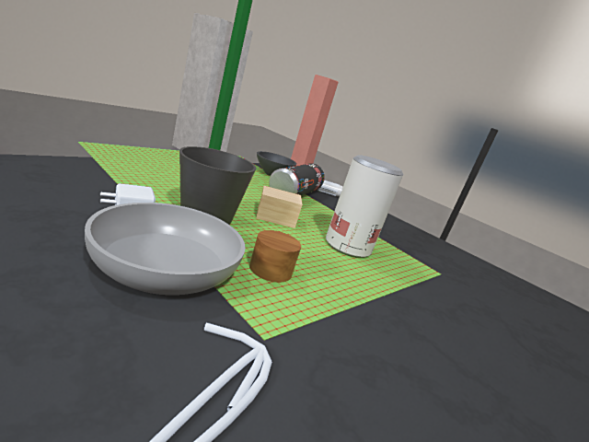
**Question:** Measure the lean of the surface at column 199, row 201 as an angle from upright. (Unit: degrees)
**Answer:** 10 deg

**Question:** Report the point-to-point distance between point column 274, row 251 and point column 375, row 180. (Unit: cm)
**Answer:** 16.4 centimeters

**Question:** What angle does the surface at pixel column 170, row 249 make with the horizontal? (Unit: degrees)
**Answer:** 0 deg

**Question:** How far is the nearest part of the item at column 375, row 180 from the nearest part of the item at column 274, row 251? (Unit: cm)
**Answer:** 9.9 centimeters

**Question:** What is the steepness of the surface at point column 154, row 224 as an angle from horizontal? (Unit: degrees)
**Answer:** 54 deg

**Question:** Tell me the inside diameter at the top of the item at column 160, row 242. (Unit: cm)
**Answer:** 12.9 centimeters

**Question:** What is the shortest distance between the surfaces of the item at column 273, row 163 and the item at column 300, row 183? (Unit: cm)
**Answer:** 1.6 centimeters

